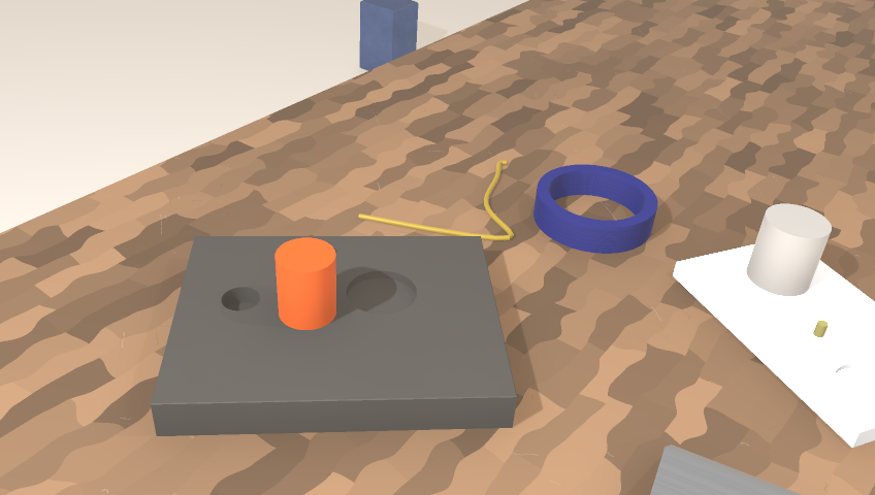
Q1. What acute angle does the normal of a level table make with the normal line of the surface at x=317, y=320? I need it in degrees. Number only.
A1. 90

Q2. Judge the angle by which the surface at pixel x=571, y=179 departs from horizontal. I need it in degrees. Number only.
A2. 90

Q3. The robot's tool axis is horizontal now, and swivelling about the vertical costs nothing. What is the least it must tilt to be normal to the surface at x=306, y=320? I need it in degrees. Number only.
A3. 0

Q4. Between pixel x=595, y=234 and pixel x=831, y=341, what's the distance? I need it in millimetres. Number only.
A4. 175

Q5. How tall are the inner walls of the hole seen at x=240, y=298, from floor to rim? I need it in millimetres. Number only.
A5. 13

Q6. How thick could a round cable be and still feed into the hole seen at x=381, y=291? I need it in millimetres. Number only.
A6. 46

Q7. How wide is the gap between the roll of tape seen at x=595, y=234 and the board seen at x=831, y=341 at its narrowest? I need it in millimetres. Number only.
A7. 40

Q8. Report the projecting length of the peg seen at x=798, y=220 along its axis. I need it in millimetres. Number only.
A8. 49

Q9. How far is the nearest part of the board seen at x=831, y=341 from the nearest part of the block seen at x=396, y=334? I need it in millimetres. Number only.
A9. 143

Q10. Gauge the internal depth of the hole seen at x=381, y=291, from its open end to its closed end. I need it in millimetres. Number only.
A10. 6

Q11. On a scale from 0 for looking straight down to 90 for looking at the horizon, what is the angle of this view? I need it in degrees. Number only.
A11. 55

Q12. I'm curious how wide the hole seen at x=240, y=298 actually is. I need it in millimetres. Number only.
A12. 24

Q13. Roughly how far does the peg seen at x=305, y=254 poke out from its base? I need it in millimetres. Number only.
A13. 43

